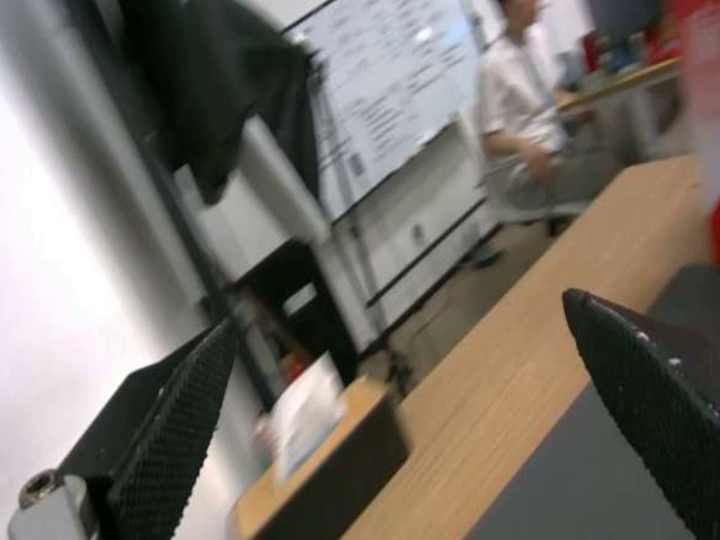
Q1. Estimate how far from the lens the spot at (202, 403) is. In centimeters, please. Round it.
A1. Around 10 cm.

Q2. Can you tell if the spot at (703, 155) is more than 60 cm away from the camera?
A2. No.

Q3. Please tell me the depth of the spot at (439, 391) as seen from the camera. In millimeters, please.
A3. About 618 mm from the camera.

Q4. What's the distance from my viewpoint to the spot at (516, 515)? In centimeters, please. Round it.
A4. The spot at (516, 515) sits about 38 cm away.

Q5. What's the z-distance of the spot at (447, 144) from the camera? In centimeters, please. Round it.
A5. 290 cm from the camera.

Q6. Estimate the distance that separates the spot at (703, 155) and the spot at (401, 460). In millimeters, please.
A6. Somewhere around 442 mm.

